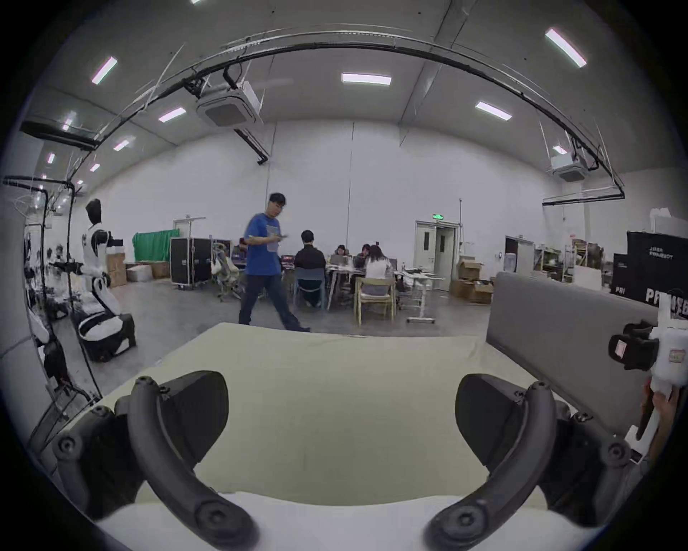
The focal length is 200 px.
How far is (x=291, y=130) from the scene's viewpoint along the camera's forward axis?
549.6 cm

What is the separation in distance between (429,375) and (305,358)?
0.648m

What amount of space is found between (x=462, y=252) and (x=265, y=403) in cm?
687.4

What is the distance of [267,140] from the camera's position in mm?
5535

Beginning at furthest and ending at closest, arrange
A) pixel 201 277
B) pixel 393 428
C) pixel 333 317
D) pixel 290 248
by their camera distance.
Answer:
pixel 290 248, pixel 201 277, pixel 333 317, pixel 393 428

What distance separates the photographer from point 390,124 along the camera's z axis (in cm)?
543.2

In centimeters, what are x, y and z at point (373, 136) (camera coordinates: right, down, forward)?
(95.2, -449.3, 550.9)

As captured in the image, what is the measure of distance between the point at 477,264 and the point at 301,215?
18.269 ft

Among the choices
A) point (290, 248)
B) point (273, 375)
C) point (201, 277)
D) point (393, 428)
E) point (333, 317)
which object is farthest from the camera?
point (290, 248)

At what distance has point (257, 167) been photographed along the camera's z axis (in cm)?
566.6

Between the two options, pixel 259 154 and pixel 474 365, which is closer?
pixel 474 365

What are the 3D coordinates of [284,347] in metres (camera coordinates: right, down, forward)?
(-0.353, 0.418, 1.132)

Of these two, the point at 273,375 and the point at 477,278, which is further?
the point at 477,278

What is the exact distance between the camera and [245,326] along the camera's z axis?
136.8cm

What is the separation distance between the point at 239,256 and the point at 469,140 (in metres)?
8.291

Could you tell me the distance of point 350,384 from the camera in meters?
0.818

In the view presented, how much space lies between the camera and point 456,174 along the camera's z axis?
18.417 feet

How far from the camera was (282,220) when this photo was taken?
5.879 meters

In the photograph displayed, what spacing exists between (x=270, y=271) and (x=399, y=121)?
647.4 cm

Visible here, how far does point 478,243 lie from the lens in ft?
19.351

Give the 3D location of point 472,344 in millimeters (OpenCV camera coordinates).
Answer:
(890, 469, 1188)

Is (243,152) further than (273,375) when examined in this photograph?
Yes

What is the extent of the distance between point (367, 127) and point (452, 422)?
729.6 centimetres
